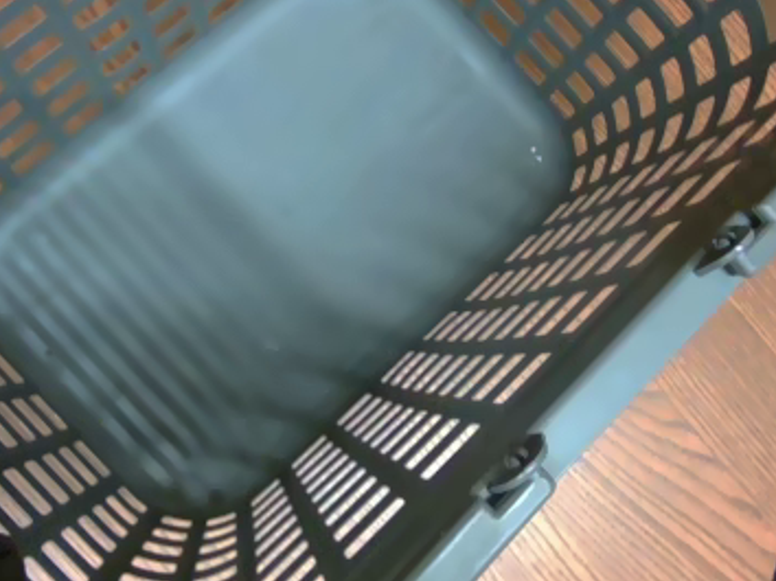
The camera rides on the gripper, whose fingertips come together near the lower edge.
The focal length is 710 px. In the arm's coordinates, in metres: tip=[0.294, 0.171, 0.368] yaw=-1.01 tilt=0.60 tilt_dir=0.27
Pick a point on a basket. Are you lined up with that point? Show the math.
Basket: pixel (215, 224)
Where the gripper would land if lowered vertically: (271, 442)
Gap right in the image ≈ -0.039 m
Gap up in the image ≈ 0.135 m
Image right, in the arm's axes = (cos(yaw), sin(yaw)) = (cos(-1.01), sin(-1.01)) = (0.532, -0.847)
Image up, in the arm's axes = (-sin(yaw), cos(yaw)) = (0.847, 0.532)
Move = gap right · image right + gap up · image up = -0.039 · (0.532, -0.847) + 0.135 · (0.847, 0.532) = (0.094, 0.105) m
Target = tip + move = (0.294, 0.171) + (0.094, 0.105) = (0.388, 0.276) m
Distance to move = √(0.094² + 0.105²) = 0.141 m
Lined up (within 0.02 m)? 0.141 ≥ 0.02, so no
